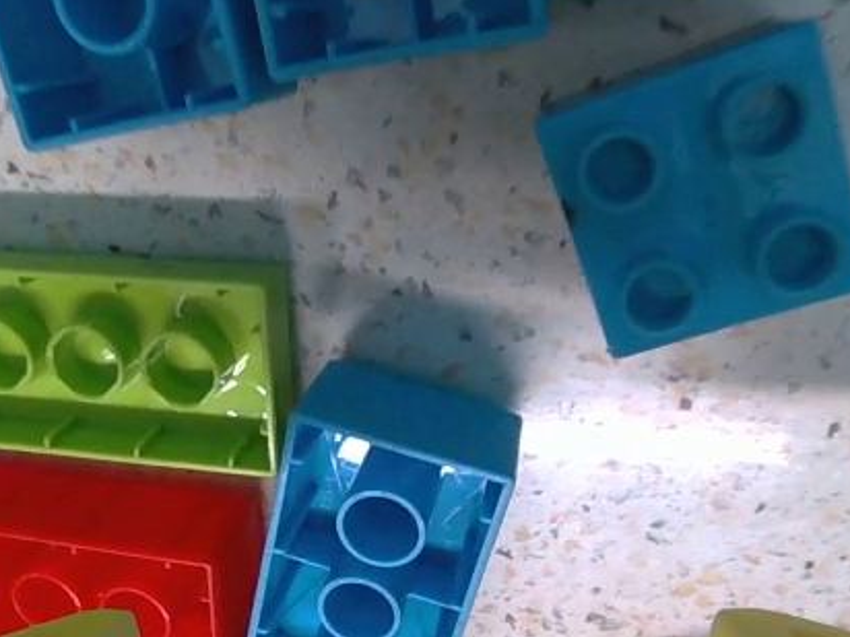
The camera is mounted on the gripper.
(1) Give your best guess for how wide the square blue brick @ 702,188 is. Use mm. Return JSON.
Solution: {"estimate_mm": 31}
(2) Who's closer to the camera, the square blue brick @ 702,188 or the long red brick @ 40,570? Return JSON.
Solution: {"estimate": "square blue brick"}
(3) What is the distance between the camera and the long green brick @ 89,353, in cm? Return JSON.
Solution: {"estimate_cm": 13.0}
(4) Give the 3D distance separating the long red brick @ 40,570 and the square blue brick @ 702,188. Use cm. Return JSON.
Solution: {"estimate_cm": 11.8}
